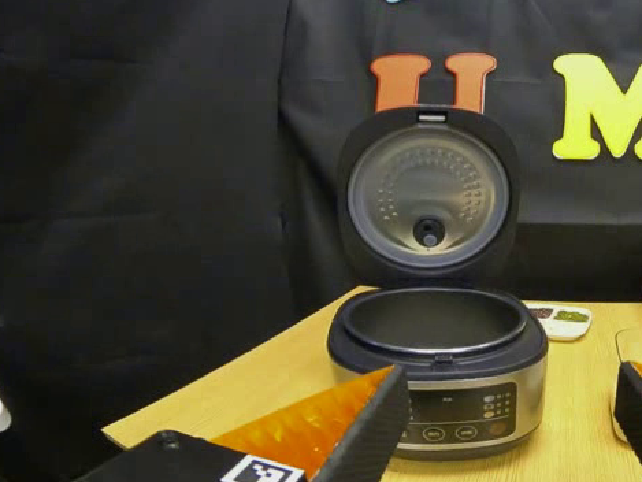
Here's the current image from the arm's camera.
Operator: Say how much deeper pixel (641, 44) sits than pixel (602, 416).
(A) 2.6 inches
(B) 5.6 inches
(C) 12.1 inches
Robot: C
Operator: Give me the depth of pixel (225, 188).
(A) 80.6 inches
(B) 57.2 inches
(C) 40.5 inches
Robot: C
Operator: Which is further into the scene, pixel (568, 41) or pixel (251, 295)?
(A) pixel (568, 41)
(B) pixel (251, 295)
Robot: B
